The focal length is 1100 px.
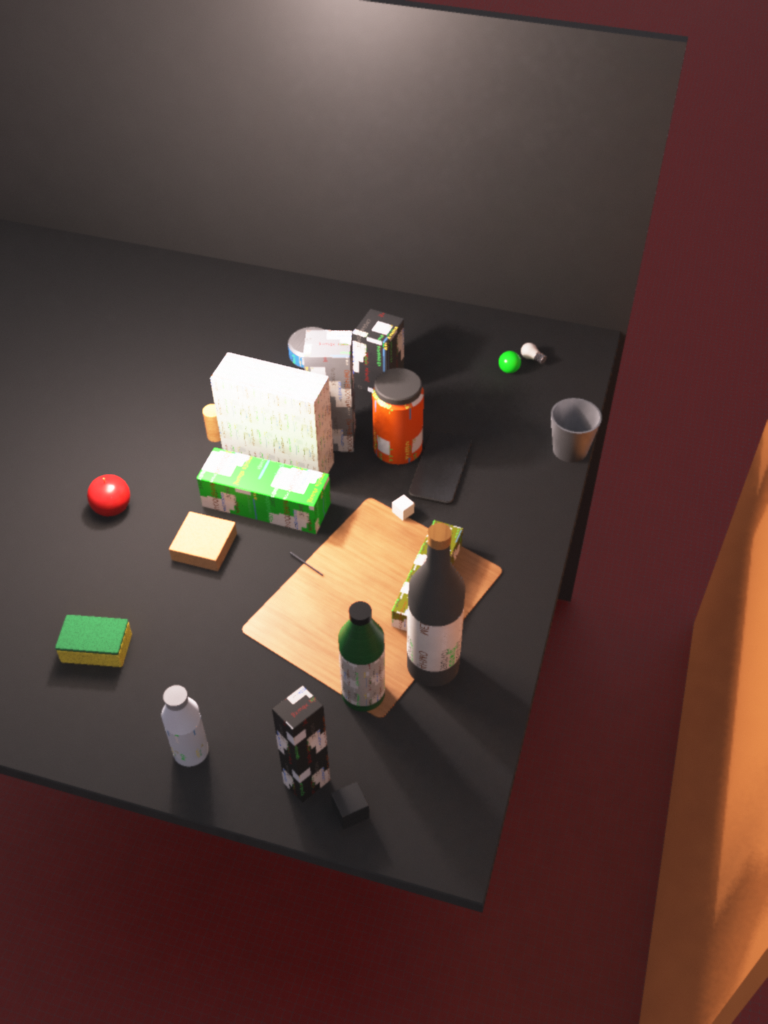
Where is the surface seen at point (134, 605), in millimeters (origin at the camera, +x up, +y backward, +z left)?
(-143, -1671, 380)

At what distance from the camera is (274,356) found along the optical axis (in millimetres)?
2042

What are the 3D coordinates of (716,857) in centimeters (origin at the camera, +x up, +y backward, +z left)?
(-51.9, -164.6, -50.0)

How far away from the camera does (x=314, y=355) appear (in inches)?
67.77

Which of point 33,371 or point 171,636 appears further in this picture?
point 33,371

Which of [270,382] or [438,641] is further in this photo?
[270,382]

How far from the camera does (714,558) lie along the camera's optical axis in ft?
9.267

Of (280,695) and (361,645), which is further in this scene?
(280,695)

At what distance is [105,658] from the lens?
5.192ft

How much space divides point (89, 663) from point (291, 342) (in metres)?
0.725

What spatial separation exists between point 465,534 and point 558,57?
768 mm

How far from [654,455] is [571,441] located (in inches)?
52.45

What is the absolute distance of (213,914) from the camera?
223.1 centimetres

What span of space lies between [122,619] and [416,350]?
0.778 m

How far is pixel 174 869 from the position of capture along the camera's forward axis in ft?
7.522

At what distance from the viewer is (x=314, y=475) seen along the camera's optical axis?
1.750m

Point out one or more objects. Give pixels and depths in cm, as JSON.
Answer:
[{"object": "bulb", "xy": [532, 353], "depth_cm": 201.1}, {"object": "cylinder", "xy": [211, 423], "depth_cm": 186.4}]

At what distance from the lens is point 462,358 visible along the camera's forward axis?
2.035 meters
